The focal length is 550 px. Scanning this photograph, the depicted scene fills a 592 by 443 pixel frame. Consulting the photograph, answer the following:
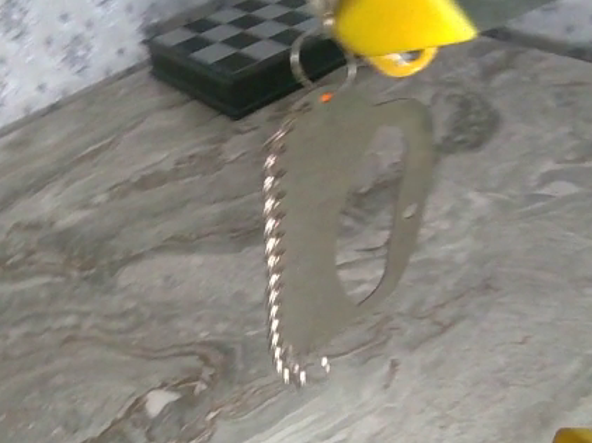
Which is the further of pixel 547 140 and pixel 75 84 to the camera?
pixel 75 84

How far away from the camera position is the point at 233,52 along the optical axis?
62.3cm

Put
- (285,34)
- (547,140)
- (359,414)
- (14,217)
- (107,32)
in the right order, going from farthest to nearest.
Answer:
1. (107,32)
2. (285,34)
3. (547,140)
4. (14,217)
5. (359,414)

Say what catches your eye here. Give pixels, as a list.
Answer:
- keyring (418,185)

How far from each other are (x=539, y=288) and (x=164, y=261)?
10.97 inches

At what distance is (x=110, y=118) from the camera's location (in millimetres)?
615

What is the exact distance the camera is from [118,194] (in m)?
0.507

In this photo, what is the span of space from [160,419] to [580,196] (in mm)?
371

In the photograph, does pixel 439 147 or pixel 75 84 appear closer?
pixel 439 147

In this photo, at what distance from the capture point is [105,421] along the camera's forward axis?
0.330 m

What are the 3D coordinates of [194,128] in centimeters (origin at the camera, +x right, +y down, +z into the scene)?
(-10.8, -9.9, 58.6)

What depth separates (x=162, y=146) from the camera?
0.564 m

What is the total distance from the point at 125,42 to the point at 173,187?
1.016ft

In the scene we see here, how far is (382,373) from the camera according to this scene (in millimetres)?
347

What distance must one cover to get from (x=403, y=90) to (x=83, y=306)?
405 mm

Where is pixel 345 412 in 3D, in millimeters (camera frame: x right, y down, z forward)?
(30, 115, 327)

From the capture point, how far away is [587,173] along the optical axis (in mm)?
486

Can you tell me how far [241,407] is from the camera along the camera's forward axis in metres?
0.334
